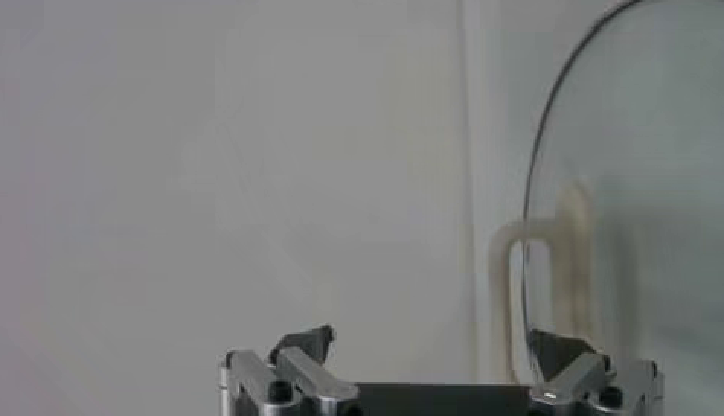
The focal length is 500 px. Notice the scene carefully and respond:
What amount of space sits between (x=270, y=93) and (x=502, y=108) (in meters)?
0.275

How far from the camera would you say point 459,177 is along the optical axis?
1.868 feet

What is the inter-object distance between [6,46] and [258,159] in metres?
0.312

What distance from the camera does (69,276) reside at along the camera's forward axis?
1.952ft

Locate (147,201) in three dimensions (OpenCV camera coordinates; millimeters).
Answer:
(-241, -7, 593)

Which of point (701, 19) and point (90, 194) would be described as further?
point (90, 194)

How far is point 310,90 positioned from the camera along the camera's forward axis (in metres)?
0.587

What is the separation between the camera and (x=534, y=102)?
37.0cm

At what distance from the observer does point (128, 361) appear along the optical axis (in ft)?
1.927

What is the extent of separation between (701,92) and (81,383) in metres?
0.649

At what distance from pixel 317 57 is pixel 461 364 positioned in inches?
15.36

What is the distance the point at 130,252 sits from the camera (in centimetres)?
59.2

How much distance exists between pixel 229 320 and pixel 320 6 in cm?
37.4

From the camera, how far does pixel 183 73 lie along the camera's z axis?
0.596m

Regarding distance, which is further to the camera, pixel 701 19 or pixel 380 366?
pixel 380 366

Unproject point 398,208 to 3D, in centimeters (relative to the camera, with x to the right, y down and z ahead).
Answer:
(4.3, 0.0, 57.5)

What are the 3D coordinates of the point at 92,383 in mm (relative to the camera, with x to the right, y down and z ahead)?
(-300, 196, 589)

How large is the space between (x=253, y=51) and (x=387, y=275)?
30.0cm

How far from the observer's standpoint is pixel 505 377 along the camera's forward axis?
1.527 feet

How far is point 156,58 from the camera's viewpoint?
59.9 centimetres
